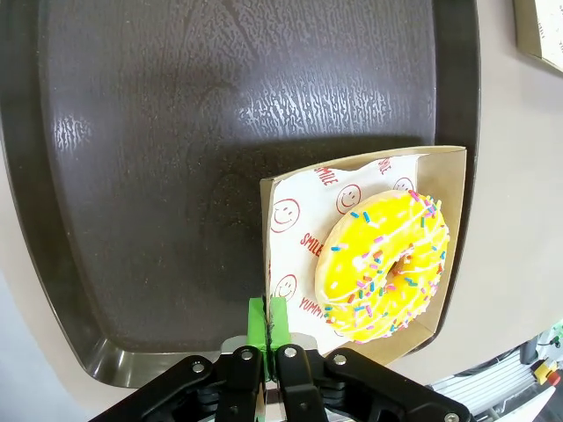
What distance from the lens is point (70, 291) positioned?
0.614 feet

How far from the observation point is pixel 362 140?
7.32 inches

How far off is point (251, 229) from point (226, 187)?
31mm

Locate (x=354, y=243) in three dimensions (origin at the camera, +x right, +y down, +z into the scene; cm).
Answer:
(3.9, 1.2, 15.2)

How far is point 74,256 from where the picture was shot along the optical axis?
188 millimetres

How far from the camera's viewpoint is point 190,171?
0.590 ft

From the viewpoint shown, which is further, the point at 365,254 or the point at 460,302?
the point at 460,302

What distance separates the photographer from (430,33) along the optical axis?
0.539ft

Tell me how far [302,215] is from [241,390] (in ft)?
0.288

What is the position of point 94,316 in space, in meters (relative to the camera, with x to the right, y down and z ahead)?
(-0.136, 0.075, 0.206)

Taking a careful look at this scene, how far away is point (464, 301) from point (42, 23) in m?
0.403

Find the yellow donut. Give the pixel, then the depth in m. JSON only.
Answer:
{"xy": [383, 265], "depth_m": 0.161}

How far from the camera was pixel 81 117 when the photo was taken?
15.8 centimetres

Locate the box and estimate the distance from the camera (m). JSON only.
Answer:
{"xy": [449, 177], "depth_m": 0.177}

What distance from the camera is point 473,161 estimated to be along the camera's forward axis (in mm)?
173

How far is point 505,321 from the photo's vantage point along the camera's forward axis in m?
0.292

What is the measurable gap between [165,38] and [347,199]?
0.133m

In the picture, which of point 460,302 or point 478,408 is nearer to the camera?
point 460,302

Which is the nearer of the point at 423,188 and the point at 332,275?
the point at 332,275
